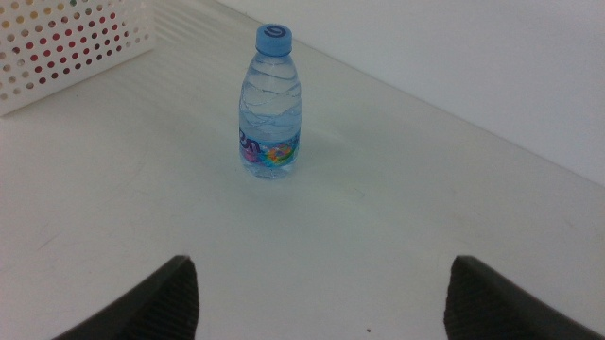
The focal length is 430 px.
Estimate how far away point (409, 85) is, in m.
0.612
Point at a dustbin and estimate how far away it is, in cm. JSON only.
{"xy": [65, 42], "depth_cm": 53.6}
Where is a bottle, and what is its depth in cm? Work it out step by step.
Pixel: (271, 107)
Opposite edges: (239, 101), (302, 101)
Size in pixels = 302 - 239 = 63 px
Actual size ~ 6.2 cm
Distance from the camera = focal length * actual size / size in pixels = 430 * 6.2 / 63 = 42.3 cm
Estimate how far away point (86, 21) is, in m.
0.543
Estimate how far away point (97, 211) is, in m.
0.440
